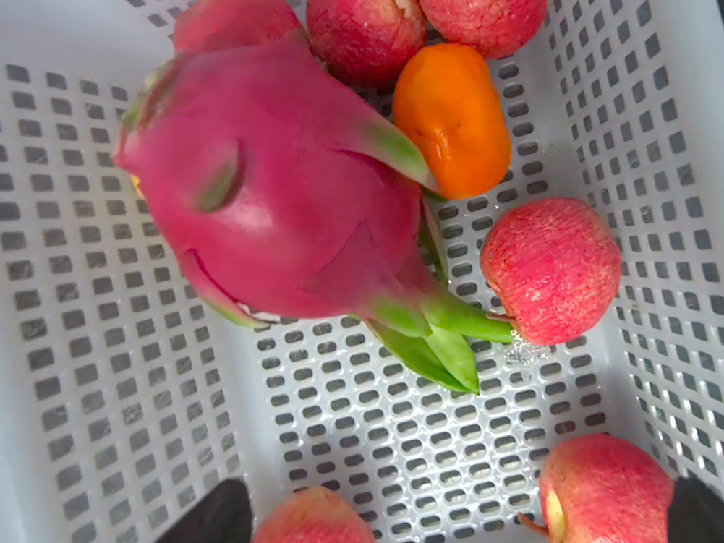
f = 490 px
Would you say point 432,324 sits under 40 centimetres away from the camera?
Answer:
Yes.
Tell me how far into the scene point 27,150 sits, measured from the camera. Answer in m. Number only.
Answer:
0.216
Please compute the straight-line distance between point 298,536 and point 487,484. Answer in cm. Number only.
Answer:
9.6
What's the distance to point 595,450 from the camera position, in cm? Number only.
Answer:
20.3
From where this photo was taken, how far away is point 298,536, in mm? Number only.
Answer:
227
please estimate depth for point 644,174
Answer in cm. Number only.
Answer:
16.7
